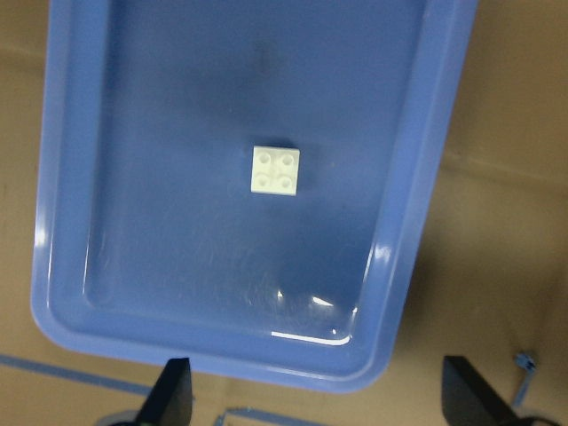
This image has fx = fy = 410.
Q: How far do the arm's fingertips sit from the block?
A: approximately 6.2 inches
